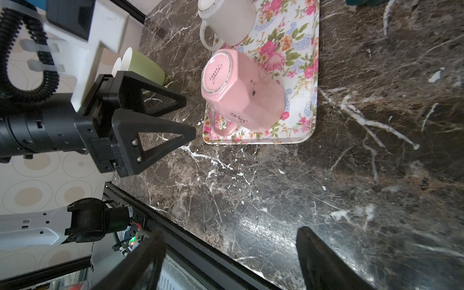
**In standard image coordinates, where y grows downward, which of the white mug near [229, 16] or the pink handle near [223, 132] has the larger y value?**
the pink handle

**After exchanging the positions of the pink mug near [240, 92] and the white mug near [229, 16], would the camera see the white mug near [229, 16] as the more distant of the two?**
no

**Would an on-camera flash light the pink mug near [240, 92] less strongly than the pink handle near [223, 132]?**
no

